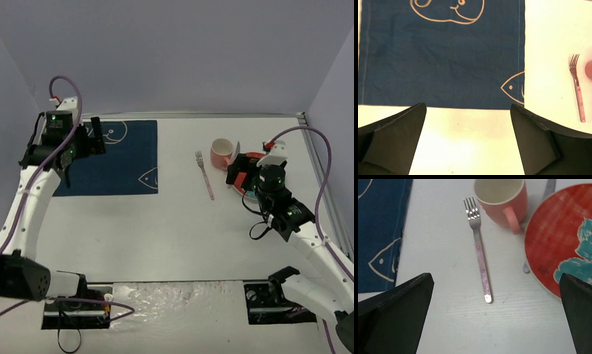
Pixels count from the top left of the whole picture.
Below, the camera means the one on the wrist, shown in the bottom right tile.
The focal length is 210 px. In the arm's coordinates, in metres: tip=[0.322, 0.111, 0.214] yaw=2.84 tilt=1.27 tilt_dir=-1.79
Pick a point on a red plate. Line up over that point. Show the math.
Red plate: pixel (577, 233)
Going straight down, the gripper lands at: (531, 312)
Gap right in the image ≈ 0.087 m
Gap up in the image ≈ 0.124 m
Image right, in the arm's axes = (cos(yaw), sin(yaw)) = (cos(2.84), sin(2.84)) = (-0.955, 0.297)
Image up, in the arm's axes = (-sin(yaw), cos(yaw)) = (-0.297, -0.955)
Move = gap right · image right + gap up · image up = 0.087 · (-0.955, 0.297) + 0.124 · (-0.297, -0.955) = (-0.120, -0.093) m
Target = tip + move = (0.322, 0.111) + (-0.120, -0.093) = (0.202, 0.018) m
Distance to move = √((-0.120)² + (-0.093)²) = 0.152 m
Lined up before moving (within 0.02 m)? 0.152 ≥ 0.02, so no
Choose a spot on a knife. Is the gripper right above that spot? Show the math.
Knife: pixel (549, 181)
Going straight down, the gripper lands at: (531, 312)
Gap right in the image ≈ 0.053 m
Gap up in the image ≈ 0.246 m
Image right, in the arm's axes = (cos(yaw), sin(yaw)) = (cos(2.84), sin(2.84)) = (-0.955, 0.297)
Image up, in the arm's axes = (-sin(yaw), cos(yaw)) = (-0.297, -0.955)
Move = gap right · image right + gap up · image up = 0.053 · (-0.955, 0.297) + 0.246 · (-0.297, -0.955) = (-0.124, -0.219) m
Target = tip + move = (0.322, 0.111) + (-0.124, -0.219) = (0.198, -0.108) m
Distance to move = √((-0.124)² + (-0.219)²) = 0.252 m
Lined up (within 0.02 m)? 0.252 ≥ 0.02, so no
